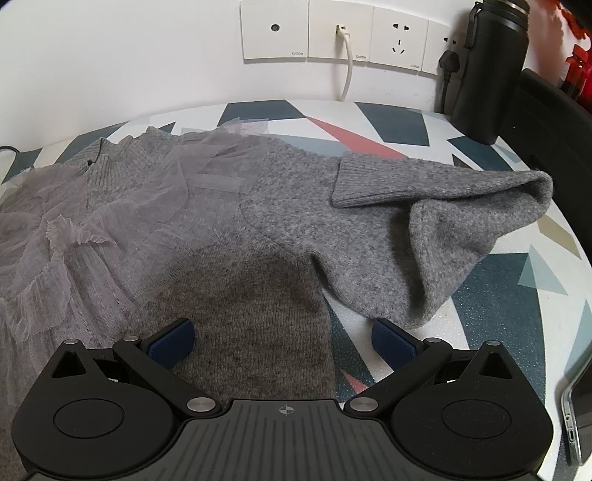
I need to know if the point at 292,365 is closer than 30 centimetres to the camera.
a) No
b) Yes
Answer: b) Yes
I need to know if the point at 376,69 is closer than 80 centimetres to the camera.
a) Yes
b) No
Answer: a) Yes
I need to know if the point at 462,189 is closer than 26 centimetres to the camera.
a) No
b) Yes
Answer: b) Yes
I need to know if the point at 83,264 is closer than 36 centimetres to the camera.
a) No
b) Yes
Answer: b) Yes
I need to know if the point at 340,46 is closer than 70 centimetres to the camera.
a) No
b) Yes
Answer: b) Yes
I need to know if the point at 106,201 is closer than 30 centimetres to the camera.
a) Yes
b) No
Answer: a) Yes
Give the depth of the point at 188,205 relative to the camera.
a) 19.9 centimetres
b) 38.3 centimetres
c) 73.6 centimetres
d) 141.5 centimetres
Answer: a) 19.9 centimetres
